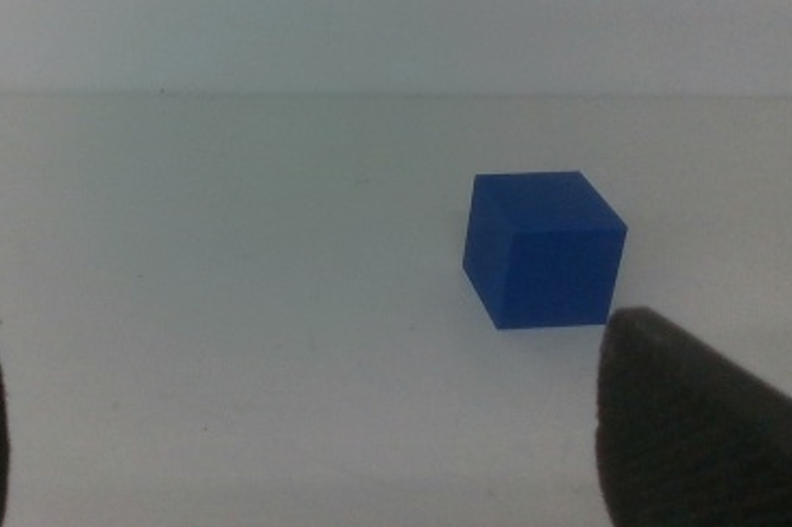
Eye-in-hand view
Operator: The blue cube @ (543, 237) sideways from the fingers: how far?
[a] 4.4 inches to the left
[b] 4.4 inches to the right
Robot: b
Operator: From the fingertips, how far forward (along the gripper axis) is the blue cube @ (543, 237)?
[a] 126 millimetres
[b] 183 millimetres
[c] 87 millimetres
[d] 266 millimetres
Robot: d
